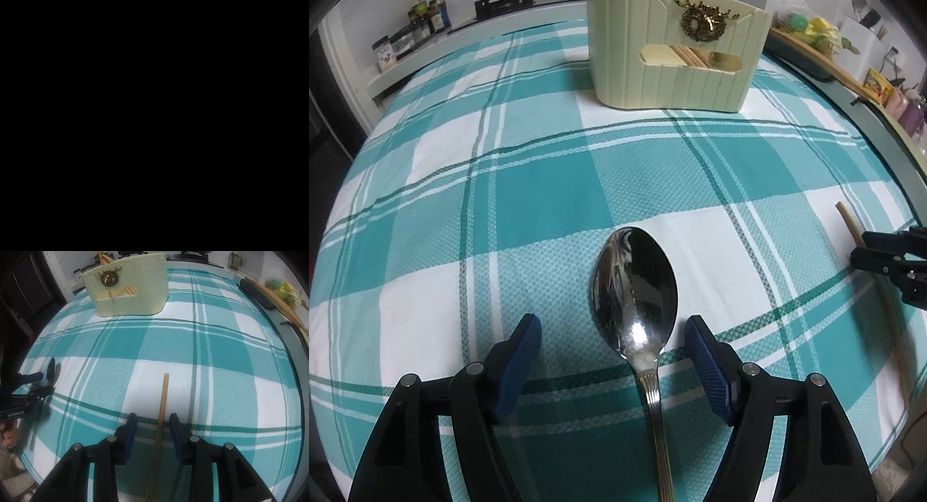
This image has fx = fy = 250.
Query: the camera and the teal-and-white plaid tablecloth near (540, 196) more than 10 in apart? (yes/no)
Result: No.
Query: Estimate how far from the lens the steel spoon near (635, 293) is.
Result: I'd say 4.3 in.
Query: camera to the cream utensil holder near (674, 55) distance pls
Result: About 6.4 in.
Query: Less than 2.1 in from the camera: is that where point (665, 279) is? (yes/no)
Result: No.
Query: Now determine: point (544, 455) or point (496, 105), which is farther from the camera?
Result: Point (496, 105), it's more distant.
